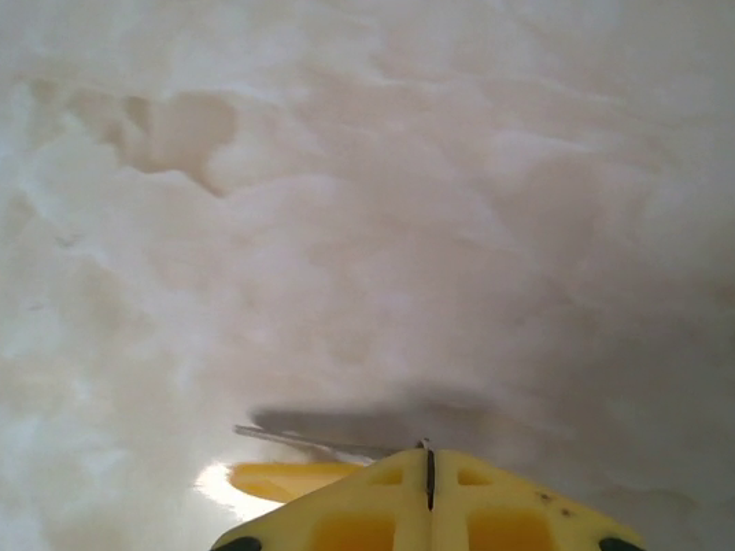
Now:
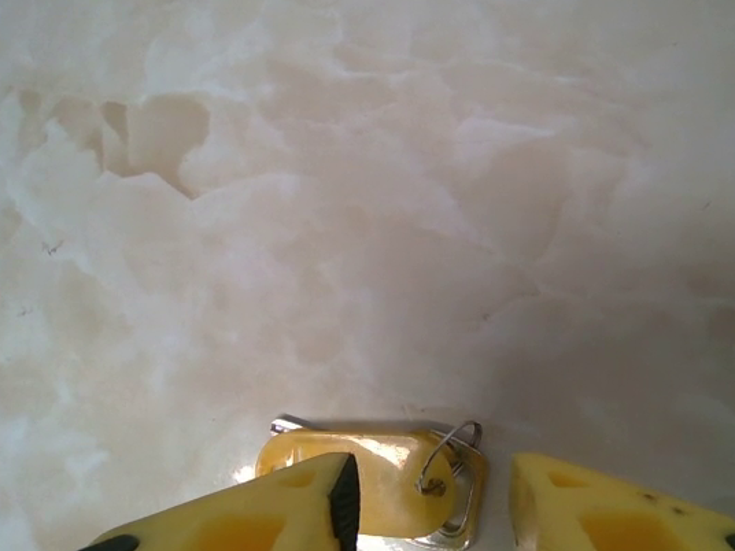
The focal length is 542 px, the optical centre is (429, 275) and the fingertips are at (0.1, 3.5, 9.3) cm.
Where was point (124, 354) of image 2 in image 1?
[145, 351]
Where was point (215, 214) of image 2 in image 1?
[245, 214]
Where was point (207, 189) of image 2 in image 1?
[236, 189]
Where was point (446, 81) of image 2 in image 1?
[483, 93]
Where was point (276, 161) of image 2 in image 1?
[310, 163]
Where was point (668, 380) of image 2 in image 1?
[694, 384]
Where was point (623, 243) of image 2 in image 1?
[653, 256]
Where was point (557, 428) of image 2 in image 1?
[586, 427]
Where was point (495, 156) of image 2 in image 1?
[531, 169]
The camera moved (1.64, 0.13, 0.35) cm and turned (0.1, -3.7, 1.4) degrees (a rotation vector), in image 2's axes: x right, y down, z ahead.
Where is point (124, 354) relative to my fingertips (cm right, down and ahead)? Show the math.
Same point in image 1: (145, 351)
Lens distortion: small
Without the rotation = (145, 351) rotated by (-0.1, 3.7, -1.4) degrees = (190, 356)
Parallax in x = 190 - 124 = 66 px
Pixels from centre = 190 - 429 = -239 px
Depth = (focal length * move right - pixels from centre * move ahead) / parallax = (542 * 1.64 - (-239) * 0.35) / 66 = (888.88 - (-83.65)) / 66 = 972.53 / 66 = 14.7 cm
Right of the camera = (x - centre x) * depth / focal length = (124 - 429) * 14.7 / 542 = -8.3 cm
Down from the camera = (y - centre y) * depth / focal length = (354 - 275) * 14.7 / 542 = 2.1 cm
Offset = (right, down, depth) - fingertips = (-8.3, 2.1, 14.7) - (0.1, 3.5, 9.3) = (-8.4, -1.4, 5.4) cm
Would closing now pinch that exact spot? no
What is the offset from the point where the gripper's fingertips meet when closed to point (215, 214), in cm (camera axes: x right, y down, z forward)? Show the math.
Same point in image 1: (245, 214)
Lens distortion: small
Without the rotation = (245, 214) rotated by (-0.1, 3.7, -1.4) degrees = (282, 220)
Parallax in x = 282 - 215 = 67 px
Pixels from centre = 282 - 429 = -147 px
Depth = (focal length * move right - pixels from centre * move ahead) / parallax = (542 * 1.64 - (-147) * 0.35) / 67 = (888.88 - (-51.45)) / 67 = 940.33 / 67 = 14.0 cm
Right of the camera = (x - centre x) * depth / focal length = (215 - 429) * 14.0 / 542 = -5.5 cm
Down from the camera = (y - centre y) * depth / focal length = (214 - 275) * 14.0 / 542 = -1.6 cm
Offset = (right, down, depth) - fingertips = (-5.5, -1.6, 14.0) - (0.1, 3.5, 9.3) = (-5.6, -5.1, 4.7) cm
Would closing now pinch that exact spot? no
